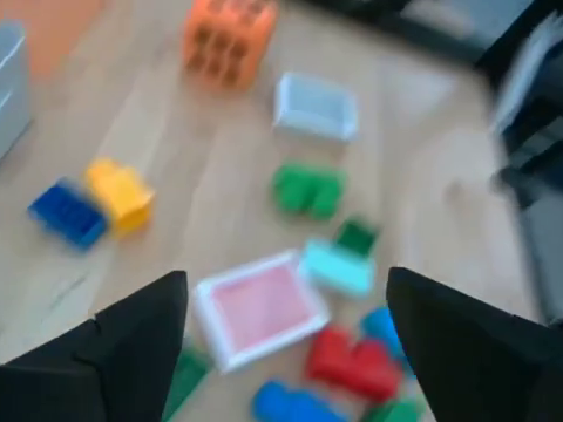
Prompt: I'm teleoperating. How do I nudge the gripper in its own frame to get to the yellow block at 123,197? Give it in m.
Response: In the end effector's own frame, reaching the yellow block at 123,197 takes a move of 0.107 m to the left, 0.031 m down and 0.179 m forward.

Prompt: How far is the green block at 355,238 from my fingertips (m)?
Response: Straight-line range from the fingertips to the green block at 355,238: 0.249 m.

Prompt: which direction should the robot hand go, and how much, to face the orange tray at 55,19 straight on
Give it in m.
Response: To line the gripper up with the orange tray at 55,19, it should move 0.220 m to the left and 0.115 m up.

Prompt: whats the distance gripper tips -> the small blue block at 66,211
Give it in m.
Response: The small blue block at 66,211 lies roughly 0.227 m from the fingertips.

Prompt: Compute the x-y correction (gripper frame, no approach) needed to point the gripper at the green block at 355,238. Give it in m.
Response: The alignment correction needed for the green block at 355,238 in the gripper's frame is 0.084 m to the right and 0.082 m down.

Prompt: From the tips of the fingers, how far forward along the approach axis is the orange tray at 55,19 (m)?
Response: Ignoring sideways offset, the orange tray at 55,19 is ahead of the fingertips along the tool axis by 0.352 m.

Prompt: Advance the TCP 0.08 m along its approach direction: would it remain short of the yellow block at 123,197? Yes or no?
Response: yes

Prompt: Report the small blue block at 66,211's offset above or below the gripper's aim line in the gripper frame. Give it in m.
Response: For the arm to point straight at the small blue block at 66,211, its up/down shift in the gripper's frame is 0.038 m down.

